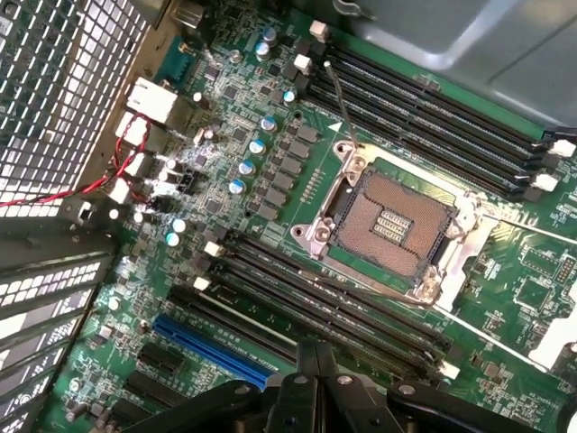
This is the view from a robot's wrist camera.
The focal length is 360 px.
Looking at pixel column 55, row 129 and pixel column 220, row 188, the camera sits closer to pixel column 55, row 129.
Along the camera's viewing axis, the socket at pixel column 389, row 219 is 0.212 m out.
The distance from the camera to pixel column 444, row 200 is 0.208 m.
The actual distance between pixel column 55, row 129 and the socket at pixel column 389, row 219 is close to 0.178 m.
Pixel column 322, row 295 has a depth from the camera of 0.212 m.
